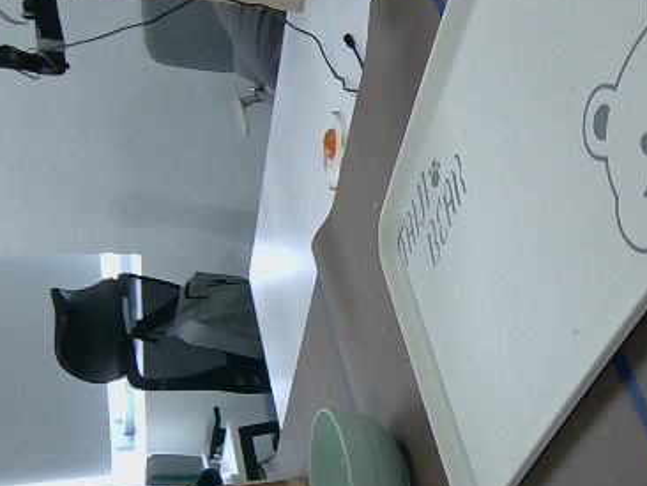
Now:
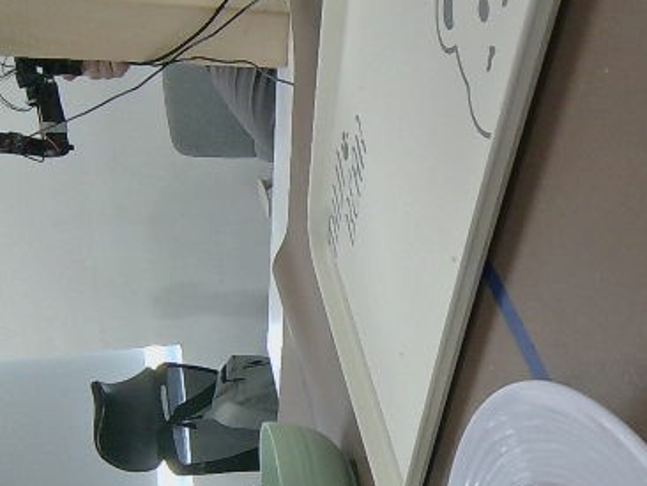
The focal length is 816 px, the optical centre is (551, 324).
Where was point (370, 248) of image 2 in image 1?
[459, 276]
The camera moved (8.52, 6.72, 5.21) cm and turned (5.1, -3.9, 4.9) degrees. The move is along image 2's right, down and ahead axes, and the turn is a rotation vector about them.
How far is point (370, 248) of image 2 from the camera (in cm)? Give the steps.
Match in image 1: (459, 276)
Lens distortion: small
With the camera's turn undone = (459, 276) rotated by (-5.1, 3.9, -4.9) degrees = (514, 354)
Disparity in x = 514 - 370 = 144 px
Pixels from centre = 514 - 551 = -37 px
Depth = (focal length * move right - pixels from centre * move ahead) / disparity = (816 * 8.52 - (-37) * 5.21) / 144 = (6952.32 - (-192.77)) / 144 = 7145.09 / 144 = 49.6 cm
